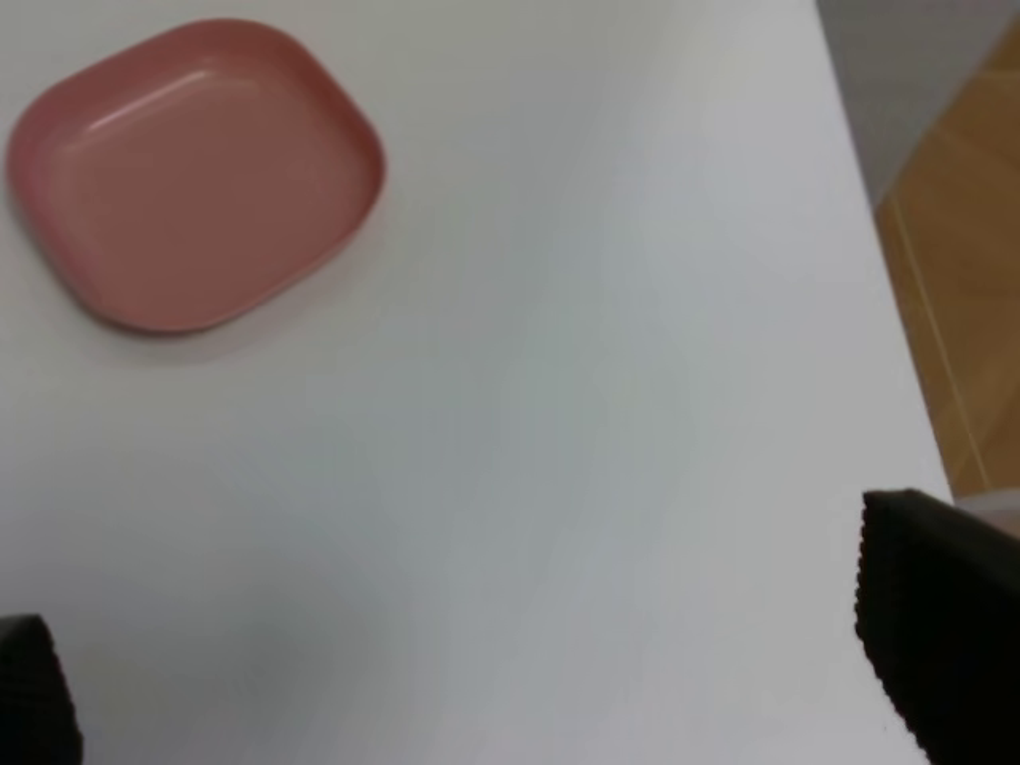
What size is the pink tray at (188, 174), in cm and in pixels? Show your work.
Physical span ≈ 14.5 cm
Opposite edges: (50, 257), (338, 87)
Span in pixels = √((338 - 50)² + (257 - 87)²) = 334 px
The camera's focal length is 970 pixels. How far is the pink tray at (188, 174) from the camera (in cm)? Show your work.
Distance from the camera = focal length · physical span / span in pixels = 970 · 14.5 / 334 = 42.1 cm
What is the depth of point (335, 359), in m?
0.396
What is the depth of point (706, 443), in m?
0.387
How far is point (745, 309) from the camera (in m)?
0.418
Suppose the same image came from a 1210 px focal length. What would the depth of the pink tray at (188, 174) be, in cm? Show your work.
Distance from the camera = focal length · physical span / span in pixels = 1210 · 14.5 / 334 = 52.5 cm
